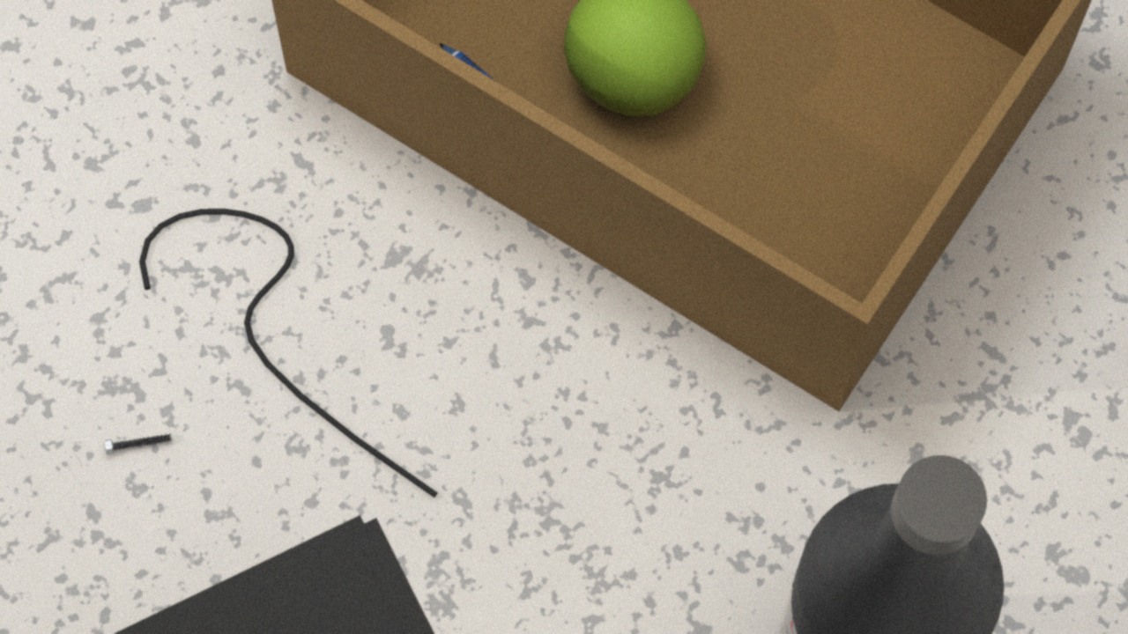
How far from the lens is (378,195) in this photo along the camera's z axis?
131.1cm

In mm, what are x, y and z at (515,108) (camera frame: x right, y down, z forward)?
(-20, -87, 1195)

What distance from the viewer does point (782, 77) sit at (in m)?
1.329

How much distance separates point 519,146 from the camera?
4.036 ft

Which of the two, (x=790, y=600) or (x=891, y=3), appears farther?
(x=891, y=3)

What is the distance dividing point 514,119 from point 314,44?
0.393 feet

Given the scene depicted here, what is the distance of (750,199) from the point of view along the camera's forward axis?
130.9cm

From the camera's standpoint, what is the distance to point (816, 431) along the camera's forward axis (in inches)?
50.21

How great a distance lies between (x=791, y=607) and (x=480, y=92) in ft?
0.857

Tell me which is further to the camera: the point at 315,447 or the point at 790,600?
the point at 315,447

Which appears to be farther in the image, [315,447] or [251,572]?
[315,447]

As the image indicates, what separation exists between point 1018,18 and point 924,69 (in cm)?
5.1

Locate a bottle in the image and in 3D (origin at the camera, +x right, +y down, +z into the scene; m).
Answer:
(901, 559), at (0.116, 0.083, 0.985)

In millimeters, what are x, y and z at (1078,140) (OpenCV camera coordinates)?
(237, -81, 1322)

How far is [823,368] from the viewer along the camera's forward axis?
124.2 cm

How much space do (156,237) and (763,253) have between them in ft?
0.972

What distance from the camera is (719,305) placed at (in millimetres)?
1251

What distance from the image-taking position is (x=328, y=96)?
1325 millimetres
